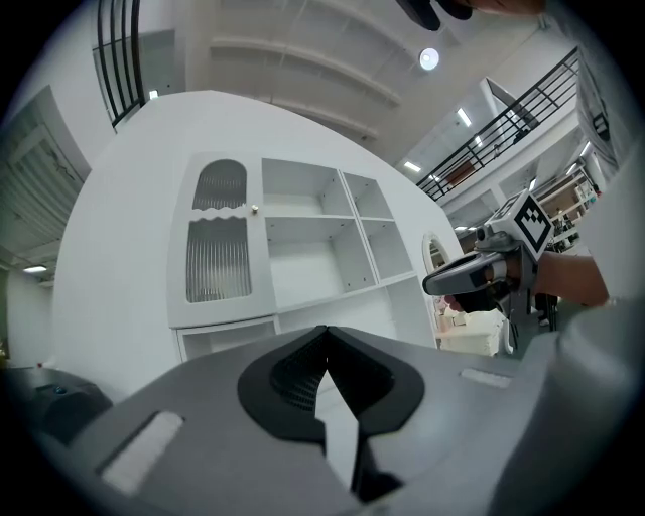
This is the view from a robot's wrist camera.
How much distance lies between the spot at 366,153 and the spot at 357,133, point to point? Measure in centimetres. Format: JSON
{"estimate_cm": 341}

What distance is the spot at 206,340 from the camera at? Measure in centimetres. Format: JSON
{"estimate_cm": 44}

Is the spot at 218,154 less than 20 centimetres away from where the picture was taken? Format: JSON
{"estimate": false}

